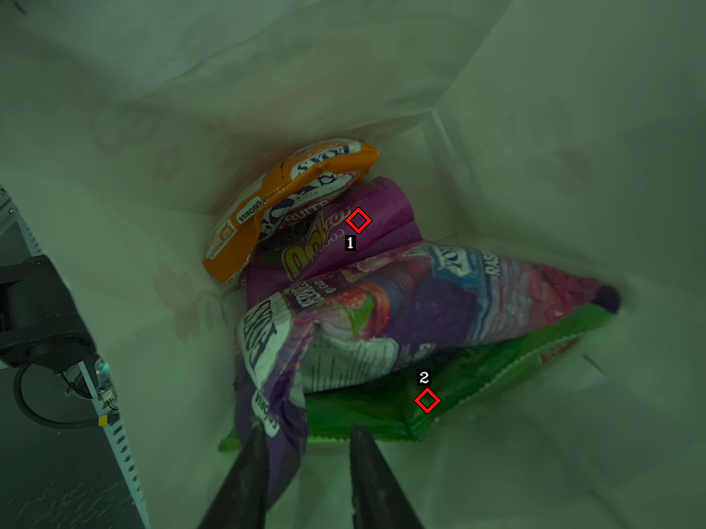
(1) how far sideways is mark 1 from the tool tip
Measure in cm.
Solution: right by 3.2cm
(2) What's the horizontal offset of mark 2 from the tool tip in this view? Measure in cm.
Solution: right by 4.9cm
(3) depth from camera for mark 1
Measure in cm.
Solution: about 18.8cm
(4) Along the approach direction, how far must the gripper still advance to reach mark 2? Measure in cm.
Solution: about 2.8cm
